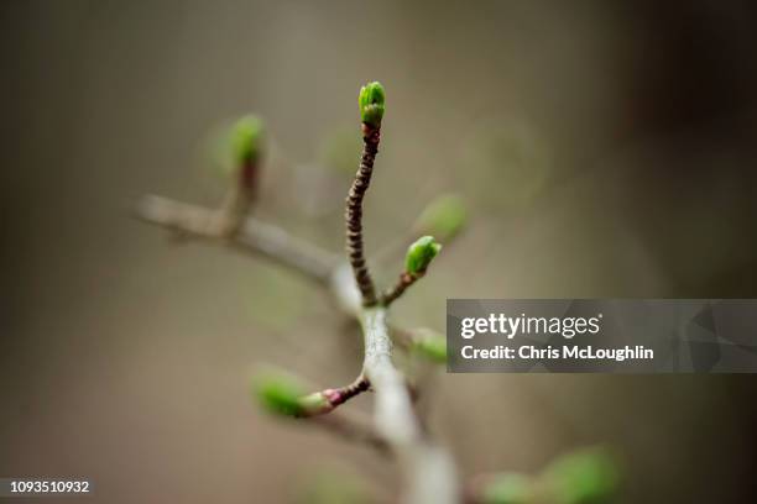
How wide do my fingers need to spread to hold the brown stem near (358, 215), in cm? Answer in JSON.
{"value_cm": 0.2}
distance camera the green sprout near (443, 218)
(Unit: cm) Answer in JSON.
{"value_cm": 16.4}
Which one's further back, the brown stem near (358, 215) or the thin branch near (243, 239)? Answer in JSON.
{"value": "thin branch"}
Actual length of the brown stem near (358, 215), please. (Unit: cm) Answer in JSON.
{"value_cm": 2.4}
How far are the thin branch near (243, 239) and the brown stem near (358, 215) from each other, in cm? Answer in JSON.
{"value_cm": 6.9}
